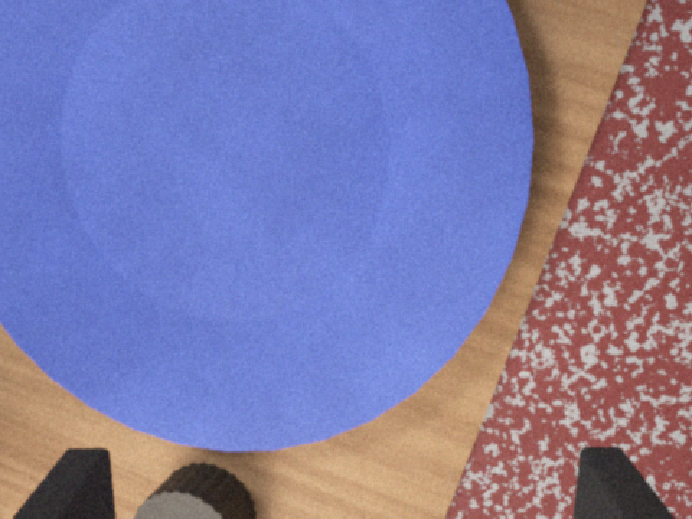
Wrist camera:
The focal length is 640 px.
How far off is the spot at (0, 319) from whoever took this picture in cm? 28.0
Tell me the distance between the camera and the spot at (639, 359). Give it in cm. 24.0
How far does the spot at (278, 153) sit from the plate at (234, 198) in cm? 2.6
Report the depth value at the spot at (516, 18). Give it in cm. 22.7
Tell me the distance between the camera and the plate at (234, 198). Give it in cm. 25.9
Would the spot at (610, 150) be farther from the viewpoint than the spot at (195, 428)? No.
